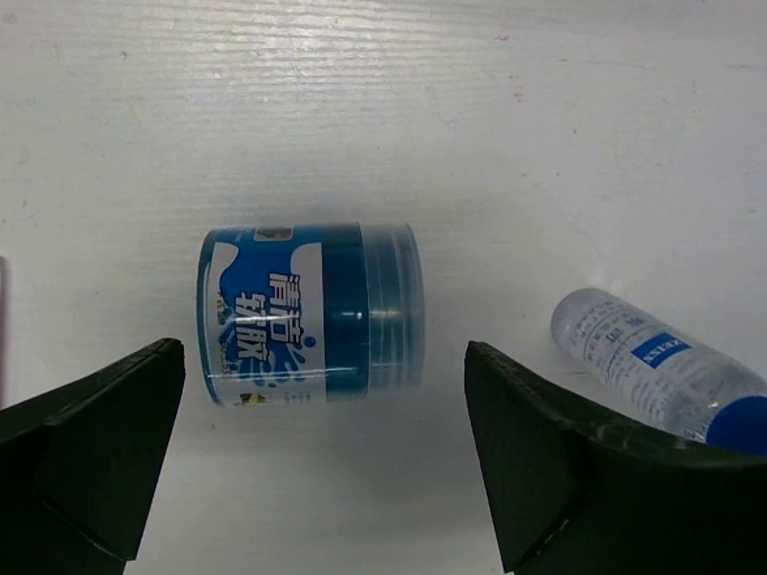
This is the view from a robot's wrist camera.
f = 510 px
**How far is the blue labelled jar from where the picture was taken (centimetres)?**
It's 16 cm away.

**Is the blue-and-white label at pixel (264, 301) left or right of the gripper, and by how much (centimetres)?**
2 cm left, more or less.

